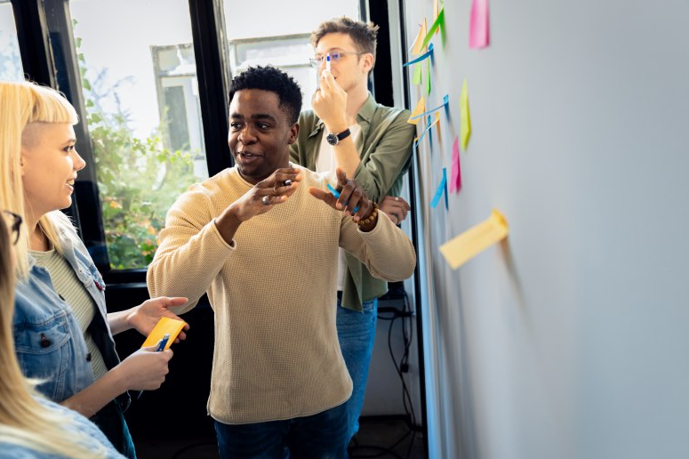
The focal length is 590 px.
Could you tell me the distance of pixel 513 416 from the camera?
74 cm

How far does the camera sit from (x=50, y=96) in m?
1.23

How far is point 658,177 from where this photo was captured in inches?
13.3

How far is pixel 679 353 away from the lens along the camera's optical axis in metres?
0.33

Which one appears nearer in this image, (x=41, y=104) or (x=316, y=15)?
(x=41, y=104)

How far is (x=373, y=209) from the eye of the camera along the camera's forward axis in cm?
127

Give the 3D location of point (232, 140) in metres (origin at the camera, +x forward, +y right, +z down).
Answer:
(1.39, -0.26, -0.21)

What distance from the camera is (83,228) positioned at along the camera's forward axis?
282cm

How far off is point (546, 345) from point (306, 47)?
2327 millimetres

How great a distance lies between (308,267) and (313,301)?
80mm

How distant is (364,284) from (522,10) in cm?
121

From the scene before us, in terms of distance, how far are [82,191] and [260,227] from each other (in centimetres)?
181

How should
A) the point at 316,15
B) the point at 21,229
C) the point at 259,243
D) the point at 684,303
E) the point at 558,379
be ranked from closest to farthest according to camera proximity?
the point at 684,303
the point at 558,379
the point at 21,229
the point at 259,243
the point at 316,15

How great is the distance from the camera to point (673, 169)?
32 cm

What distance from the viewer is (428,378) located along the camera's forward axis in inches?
78.4

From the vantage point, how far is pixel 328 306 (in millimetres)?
1391

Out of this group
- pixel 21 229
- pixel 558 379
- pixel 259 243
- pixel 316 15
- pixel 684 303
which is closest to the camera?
pixel 684 303

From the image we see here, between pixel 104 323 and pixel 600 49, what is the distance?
4.01 feet

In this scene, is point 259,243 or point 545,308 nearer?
point 545,308

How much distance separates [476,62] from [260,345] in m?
0.81

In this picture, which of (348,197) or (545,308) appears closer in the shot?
(545,308)

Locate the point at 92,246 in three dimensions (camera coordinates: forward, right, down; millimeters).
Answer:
(2844, -1212, 84)

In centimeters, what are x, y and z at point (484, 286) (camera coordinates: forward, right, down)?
(85, 20, 8)
